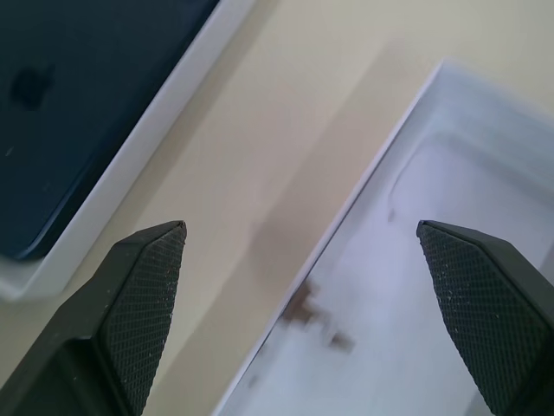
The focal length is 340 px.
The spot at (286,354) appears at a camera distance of 14.5 centimeters.
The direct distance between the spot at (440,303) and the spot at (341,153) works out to 8.4 centimeters.
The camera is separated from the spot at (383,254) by 15.0 centimeters.
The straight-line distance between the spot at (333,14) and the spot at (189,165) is 10.5 centimeters.
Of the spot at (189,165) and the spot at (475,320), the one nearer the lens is the spot at (475,320).
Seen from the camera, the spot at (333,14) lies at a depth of 17.1 centimeters.
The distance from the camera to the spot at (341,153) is 15.7 centimeters.
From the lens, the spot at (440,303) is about 9.2 centimeters away.
